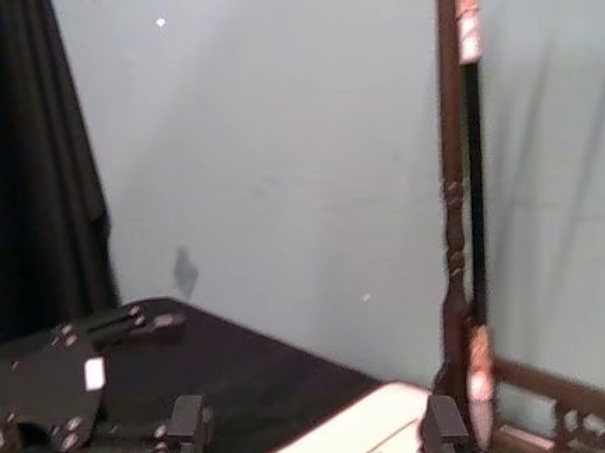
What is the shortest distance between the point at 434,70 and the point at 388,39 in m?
0.050

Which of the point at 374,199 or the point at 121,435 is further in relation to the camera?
the point at 374,199

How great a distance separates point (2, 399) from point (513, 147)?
34.3 centimetres

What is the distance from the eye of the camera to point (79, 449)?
259mm

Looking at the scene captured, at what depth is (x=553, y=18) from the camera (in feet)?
1.122

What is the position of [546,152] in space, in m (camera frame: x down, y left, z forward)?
(-0.048, -0.159, 0.363)

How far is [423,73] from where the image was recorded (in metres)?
0.423

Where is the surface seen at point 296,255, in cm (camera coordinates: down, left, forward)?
(3.1, 0.6, 57.8)

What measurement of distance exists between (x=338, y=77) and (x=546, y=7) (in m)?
0.184

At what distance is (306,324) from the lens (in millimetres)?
586

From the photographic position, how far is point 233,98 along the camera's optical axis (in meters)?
0.599

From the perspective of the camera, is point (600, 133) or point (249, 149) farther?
point (249, 149)

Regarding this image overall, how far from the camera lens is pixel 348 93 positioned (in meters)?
0.481

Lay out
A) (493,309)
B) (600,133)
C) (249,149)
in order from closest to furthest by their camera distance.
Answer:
(600,133), (493,309), (249,149)

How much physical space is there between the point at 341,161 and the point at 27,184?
0.584 m

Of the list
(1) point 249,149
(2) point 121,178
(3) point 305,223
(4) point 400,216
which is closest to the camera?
(4) point 400,216

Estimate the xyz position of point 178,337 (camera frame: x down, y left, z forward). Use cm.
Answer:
(7.0, 7.7, 34.3)

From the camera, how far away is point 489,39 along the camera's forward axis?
0.376 meters

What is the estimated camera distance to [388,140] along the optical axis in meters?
0.460

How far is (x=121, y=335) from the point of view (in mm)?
331

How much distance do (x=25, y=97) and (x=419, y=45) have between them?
2.113 ft

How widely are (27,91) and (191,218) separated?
342 mm
